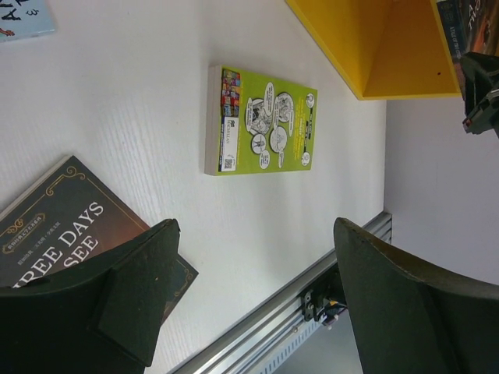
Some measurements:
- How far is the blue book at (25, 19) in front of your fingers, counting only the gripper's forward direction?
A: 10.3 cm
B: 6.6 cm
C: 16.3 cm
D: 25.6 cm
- C
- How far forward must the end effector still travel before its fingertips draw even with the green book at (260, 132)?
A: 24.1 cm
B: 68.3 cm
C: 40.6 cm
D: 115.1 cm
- A
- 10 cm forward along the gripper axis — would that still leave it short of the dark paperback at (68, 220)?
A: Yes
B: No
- B
